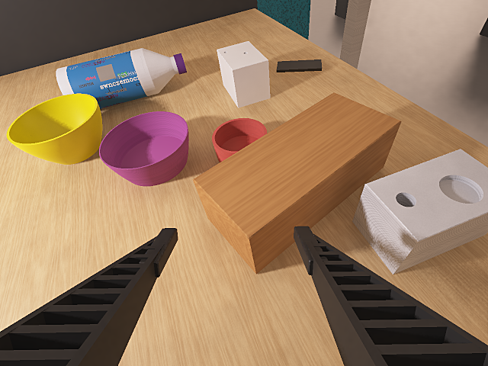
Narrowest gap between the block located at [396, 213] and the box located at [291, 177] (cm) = 2
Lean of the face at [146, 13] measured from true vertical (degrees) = 0
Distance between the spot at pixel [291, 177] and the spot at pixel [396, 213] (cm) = 8
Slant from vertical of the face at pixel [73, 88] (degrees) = 29
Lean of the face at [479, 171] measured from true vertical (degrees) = 90
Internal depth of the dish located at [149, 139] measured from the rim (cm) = 3
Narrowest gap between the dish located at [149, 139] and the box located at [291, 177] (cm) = 7
